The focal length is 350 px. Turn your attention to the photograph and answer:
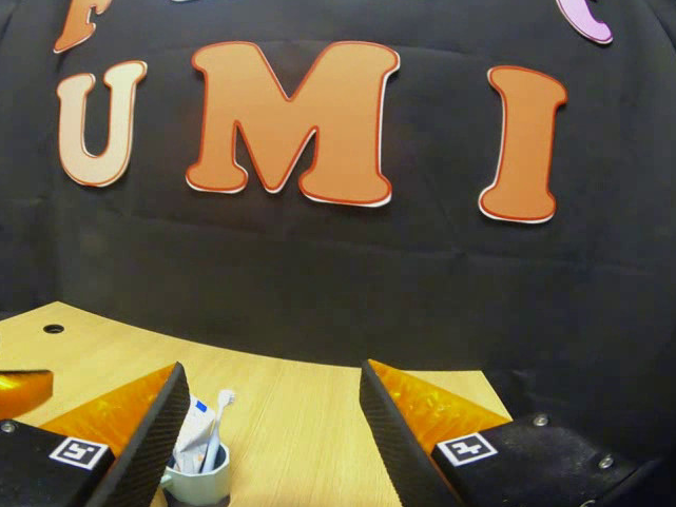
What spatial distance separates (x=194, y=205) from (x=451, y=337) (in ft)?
1.882

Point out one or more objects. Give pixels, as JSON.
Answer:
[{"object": "cup", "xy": [200, 480]}]

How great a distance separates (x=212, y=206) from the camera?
0.590m

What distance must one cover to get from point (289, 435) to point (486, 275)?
44.9 cm

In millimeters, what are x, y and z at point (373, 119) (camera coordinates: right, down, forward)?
(65, -233, 504)

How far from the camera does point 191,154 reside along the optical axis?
55.8 centimetres

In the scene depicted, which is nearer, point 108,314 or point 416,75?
point 416,75

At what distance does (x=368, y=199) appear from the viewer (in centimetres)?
55.9

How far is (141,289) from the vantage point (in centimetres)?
66.4

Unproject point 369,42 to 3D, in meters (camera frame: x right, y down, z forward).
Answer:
(0.074, -0.388, 0.475)

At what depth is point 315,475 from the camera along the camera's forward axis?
1.211 feet

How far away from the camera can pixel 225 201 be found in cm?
58.4

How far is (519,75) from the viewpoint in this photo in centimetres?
45.7

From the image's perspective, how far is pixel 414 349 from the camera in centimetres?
66.4

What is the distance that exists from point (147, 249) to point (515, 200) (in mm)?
705

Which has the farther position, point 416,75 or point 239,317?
point 239,317

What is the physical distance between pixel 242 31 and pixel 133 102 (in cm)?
26.6

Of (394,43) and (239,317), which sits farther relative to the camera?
(239,317)
